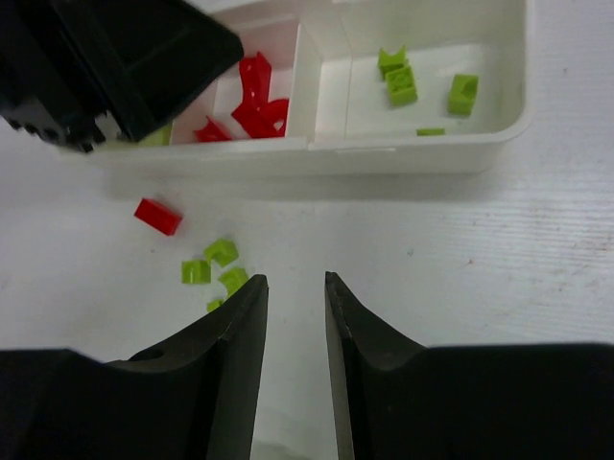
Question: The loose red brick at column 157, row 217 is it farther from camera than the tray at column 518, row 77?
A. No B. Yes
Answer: B. Yes

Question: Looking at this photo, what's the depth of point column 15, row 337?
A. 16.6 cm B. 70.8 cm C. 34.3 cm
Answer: C. 34.3 cm

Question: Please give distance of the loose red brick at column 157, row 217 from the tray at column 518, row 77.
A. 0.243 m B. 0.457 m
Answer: A. 0.243 m

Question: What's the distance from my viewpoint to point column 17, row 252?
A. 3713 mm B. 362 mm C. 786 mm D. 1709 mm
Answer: B. 362 mm

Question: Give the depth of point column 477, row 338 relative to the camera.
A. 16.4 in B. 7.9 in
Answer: B. 7.9 in

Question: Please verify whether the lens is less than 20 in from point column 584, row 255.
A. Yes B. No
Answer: A. Yes

